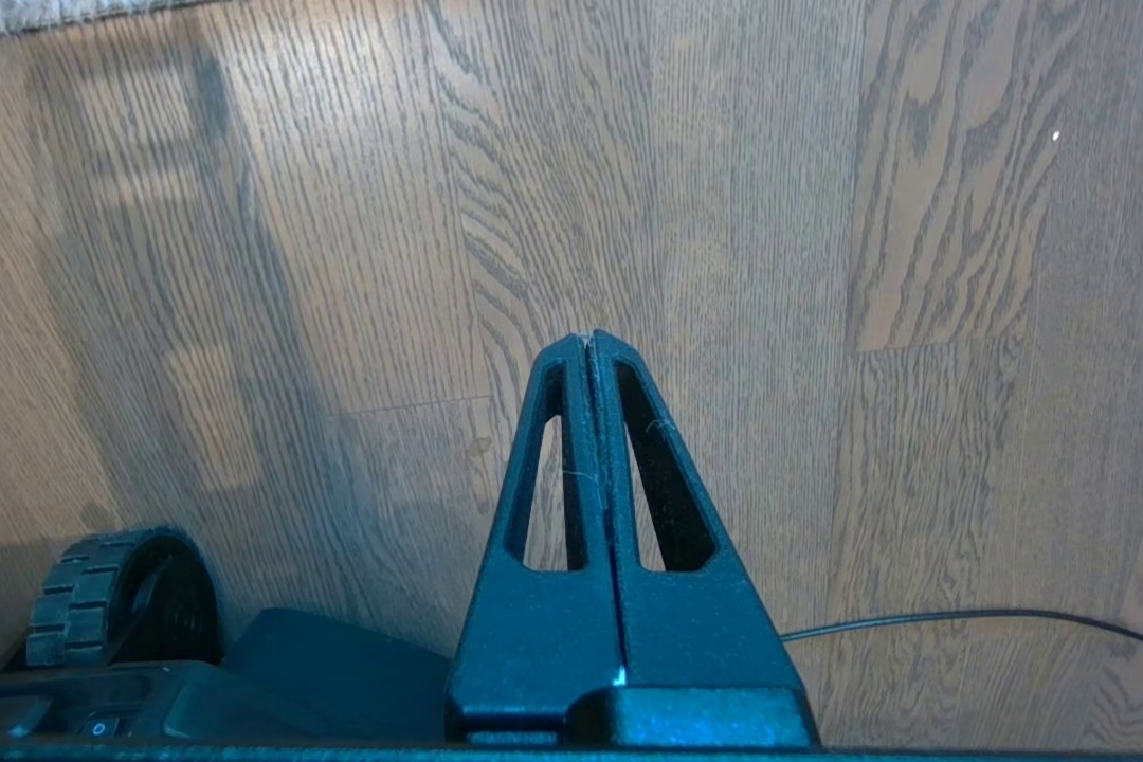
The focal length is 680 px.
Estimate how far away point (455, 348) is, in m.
0.481
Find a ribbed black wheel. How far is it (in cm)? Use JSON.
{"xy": [127, 583], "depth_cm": 46.1}
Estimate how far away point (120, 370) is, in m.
0.493
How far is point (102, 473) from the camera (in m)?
0.530
